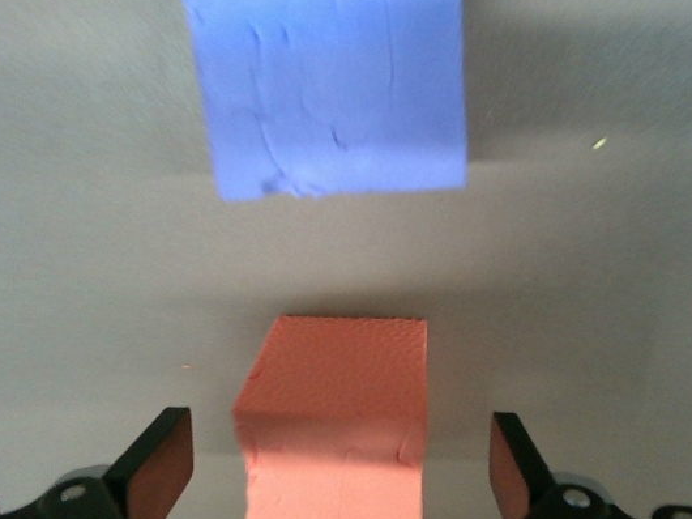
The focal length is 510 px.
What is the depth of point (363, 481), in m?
0.15
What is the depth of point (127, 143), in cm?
18.1
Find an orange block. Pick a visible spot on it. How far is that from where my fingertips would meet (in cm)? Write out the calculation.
Where the fingertips would meet: at (341, 440), depth ≈ 16.4 cm
Orange block: at (330, 412), depth ≈ 14.4 cm
Forward = object depth - fingertip depth = 14.4 - 16.4 = -2.0 cm
Right of the fingertips ≈ -0.2 cm
Down from the fingertips ≈ -1.6 cm
Distance = sqrt(forward^2 + right^2 + down^2) = sqrt((-2.0)^2 + (-0.2)^2 + (-1.6)^2) = 2.6 cm
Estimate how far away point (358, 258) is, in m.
0.19
